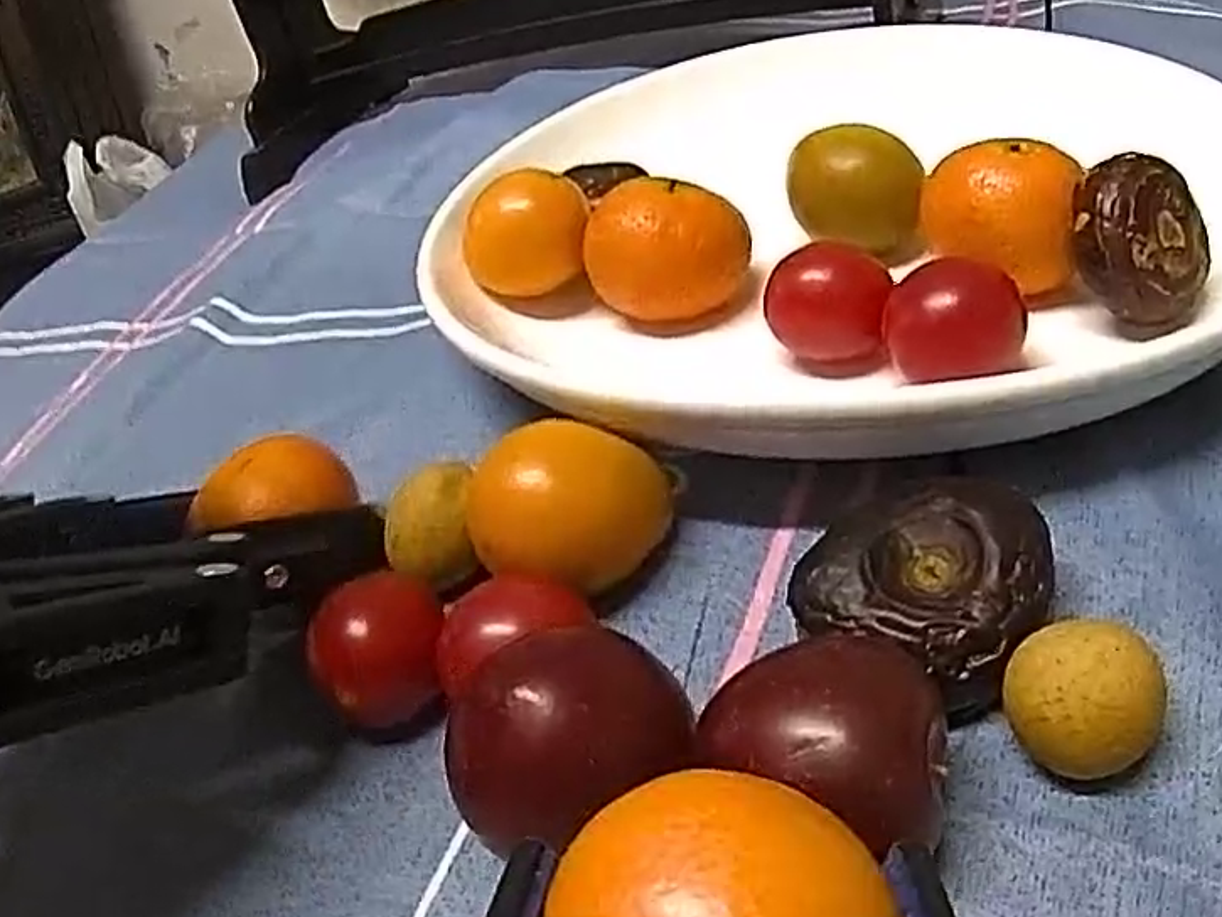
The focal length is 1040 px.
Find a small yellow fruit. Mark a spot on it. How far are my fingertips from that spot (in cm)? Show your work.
Where the fingertips would meet: pixel (733, 892), depth ≈ 12.9 cm
Small yellow fruit: pixel (1088, 686), depth ≈ 14.7 cm
Ahead = object depth - fingertip depth = 14.7 - 12.9 = 1.8 cm
Right of the fingertips ≈ 5.3 cm
Down from the fingertips ≈ -2.4 cm
Distance = sqrt(ahead^2 + right^2 + down^2) = sqrt(1.8^2 + 5.3^2 + (-2.4)^2) = 6.1 cm
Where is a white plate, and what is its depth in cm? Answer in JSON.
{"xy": [722, 117], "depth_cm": 35.1}
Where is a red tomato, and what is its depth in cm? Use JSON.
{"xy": [956, 314], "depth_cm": 20.8}
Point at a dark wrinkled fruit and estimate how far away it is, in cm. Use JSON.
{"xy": [1143, 253], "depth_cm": 21.4}
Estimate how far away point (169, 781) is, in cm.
20.3
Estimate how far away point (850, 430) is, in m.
0.193
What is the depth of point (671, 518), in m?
0.226
